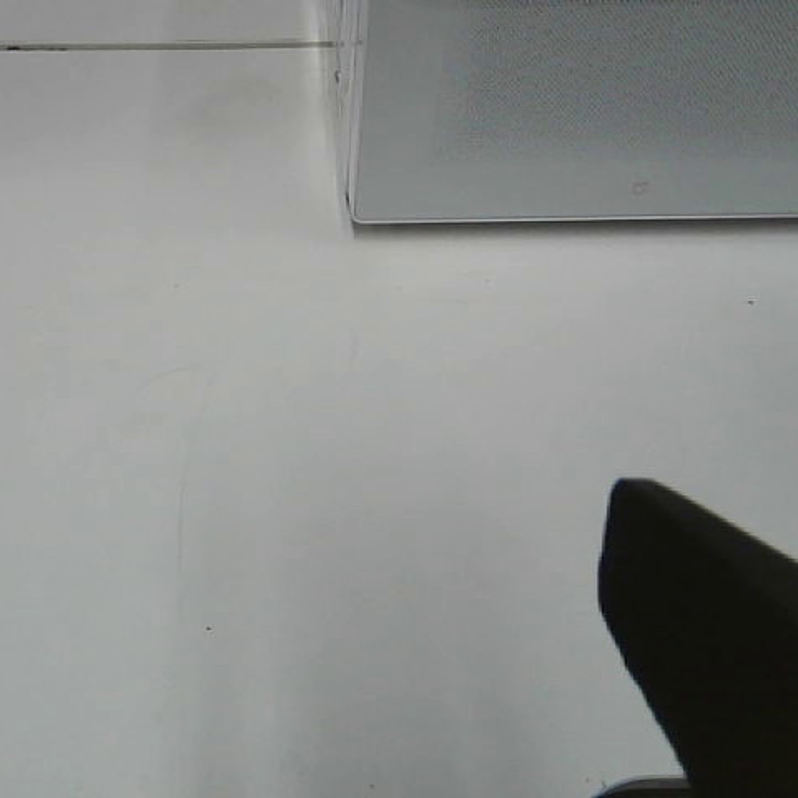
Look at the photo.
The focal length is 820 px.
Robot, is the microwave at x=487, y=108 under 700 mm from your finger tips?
Yep.

